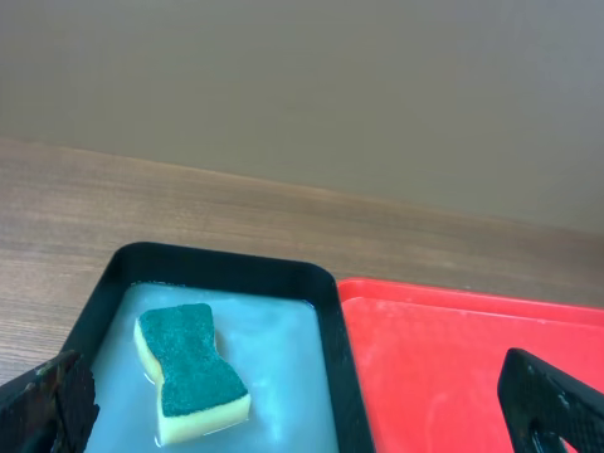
[INFO] distance from camera to the spot at <336, 25>: 20.4 in.
[INFO] the spot at <88, 204> observed depth: 18.0 in.
[INFO] camera-to-spot at <234, 67> distance: 21.2 in.
[INFO] nearer the camera, the spot at <463, 196> or the spot at <83, 283>: The spot at <83, 283>.
[INFO] camera-to-spot at <251, 351> distance: 12.4 in.
